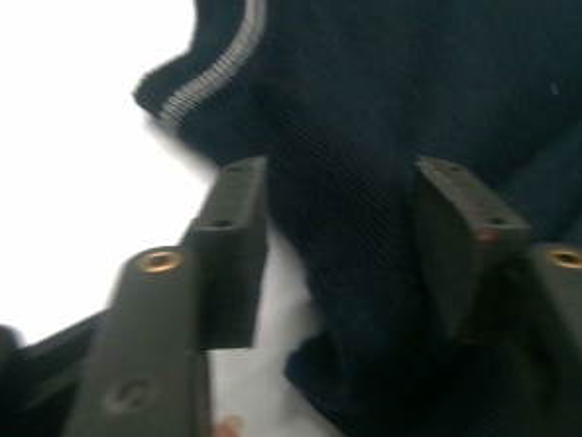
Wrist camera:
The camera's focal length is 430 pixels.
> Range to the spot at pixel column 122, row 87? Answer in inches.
6.9 in
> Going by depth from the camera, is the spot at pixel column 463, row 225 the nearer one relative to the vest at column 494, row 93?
Yes
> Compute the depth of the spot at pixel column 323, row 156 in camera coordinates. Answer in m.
0.123 m
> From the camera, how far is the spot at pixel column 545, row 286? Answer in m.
0.066 m
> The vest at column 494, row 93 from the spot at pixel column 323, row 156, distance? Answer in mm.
88 mm
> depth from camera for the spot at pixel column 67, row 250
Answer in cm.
13.7 cm
